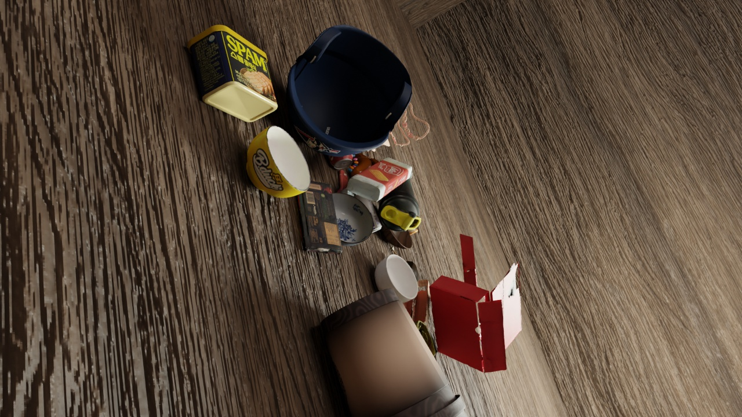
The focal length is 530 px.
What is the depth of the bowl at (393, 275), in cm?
114.2
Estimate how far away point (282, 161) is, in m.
0.825
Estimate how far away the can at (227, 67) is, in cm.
86.6
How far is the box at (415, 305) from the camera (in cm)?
123.7
